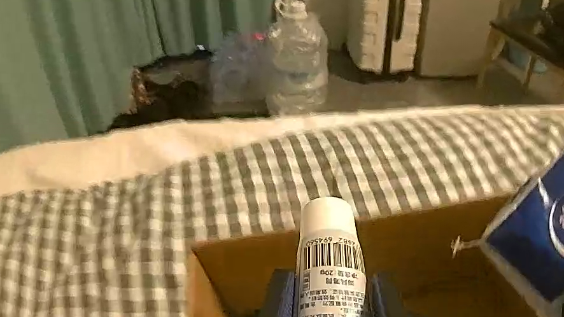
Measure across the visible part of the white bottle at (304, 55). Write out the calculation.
True size ≈ 23.3 cm
Edge pixels: (269, 54), (326, 56)
Size in the image = √((326 − 269)² + (56 − 54)²) = 57 px
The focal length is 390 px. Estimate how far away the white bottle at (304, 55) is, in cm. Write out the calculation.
Distance = focal length × true size / size in the image = 390 × 23.3 / 57 = 159.4 cm
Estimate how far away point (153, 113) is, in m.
1.590
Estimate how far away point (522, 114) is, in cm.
42.0
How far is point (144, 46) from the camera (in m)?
1.595
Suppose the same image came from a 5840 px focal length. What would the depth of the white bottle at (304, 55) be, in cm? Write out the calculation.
Distance = focal length × true size / size in the image = 5840 × 23.3 / 57 = 2387.2 cm
